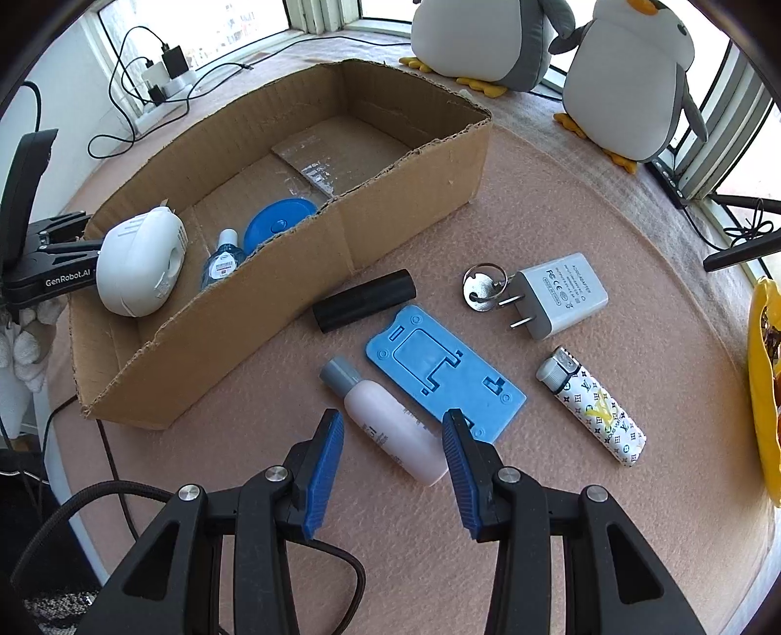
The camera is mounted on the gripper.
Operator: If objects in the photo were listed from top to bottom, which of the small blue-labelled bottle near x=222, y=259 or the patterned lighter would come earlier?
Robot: The small blue-labelled bottle.
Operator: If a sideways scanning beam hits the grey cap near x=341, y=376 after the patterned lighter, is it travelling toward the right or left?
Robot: Left.
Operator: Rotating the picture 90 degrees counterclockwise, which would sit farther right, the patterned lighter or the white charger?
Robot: The patterned lighter.
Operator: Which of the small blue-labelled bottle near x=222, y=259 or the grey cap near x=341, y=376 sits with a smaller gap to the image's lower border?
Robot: The grey cap.
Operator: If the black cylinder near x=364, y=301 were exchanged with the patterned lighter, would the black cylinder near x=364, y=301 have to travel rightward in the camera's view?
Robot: Yes.
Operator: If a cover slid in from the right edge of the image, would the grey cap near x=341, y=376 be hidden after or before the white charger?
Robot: After.
